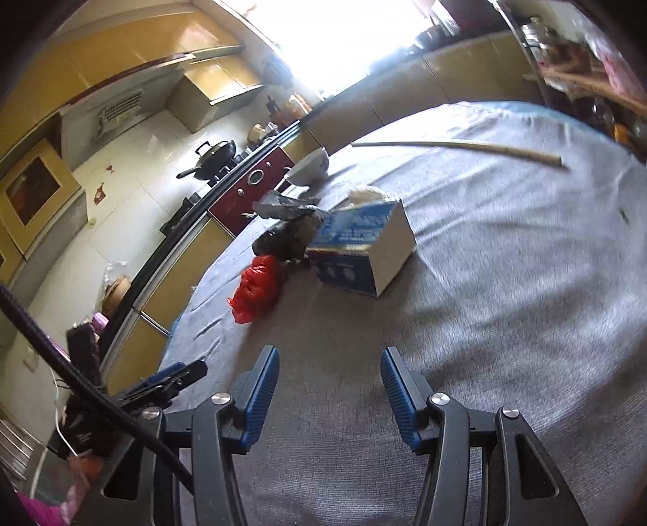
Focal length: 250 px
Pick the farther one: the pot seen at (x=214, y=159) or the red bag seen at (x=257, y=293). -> The pot
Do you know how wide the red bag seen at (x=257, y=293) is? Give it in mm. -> ~45 millimeters
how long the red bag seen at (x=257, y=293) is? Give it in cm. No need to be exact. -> ~9 centimeters
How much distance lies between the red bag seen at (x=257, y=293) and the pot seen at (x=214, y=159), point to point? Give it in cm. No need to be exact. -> ~118 centimeters
